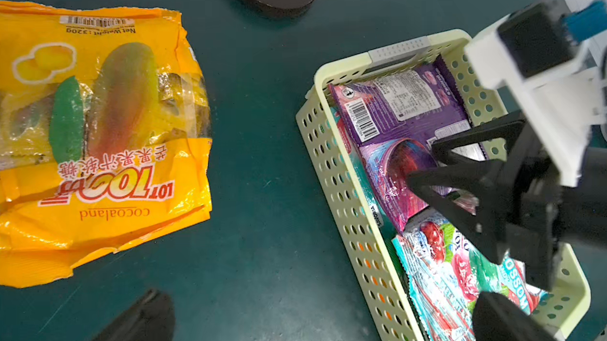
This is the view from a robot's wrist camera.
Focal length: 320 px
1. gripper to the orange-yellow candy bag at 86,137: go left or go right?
Left.
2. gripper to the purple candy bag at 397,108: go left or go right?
Right.
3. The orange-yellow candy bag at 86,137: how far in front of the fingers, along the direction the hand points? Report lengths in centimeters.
Roughly 13.3 centimeters.
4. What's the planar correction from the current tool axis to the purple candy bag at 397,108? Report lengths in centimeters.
Shift 7.0 centimeters right and 3.5 centimeters down.
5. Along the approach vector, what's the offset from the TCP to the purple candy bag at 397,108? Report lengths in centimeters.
The purple candy bag at 397,108: 21.8 centimeters.
